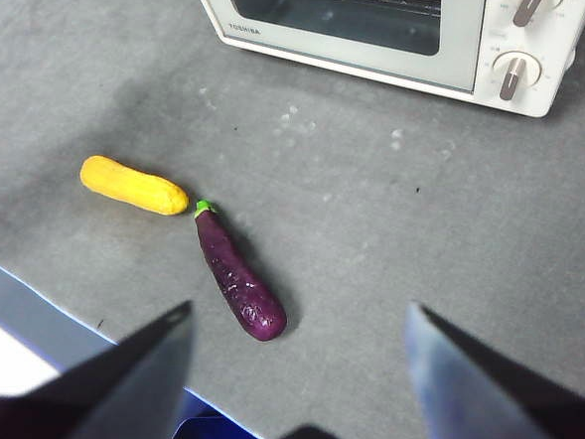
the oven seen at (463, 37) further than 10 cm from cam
yes
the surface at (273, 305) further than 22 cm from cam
yes
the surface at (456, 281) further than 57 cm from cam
no
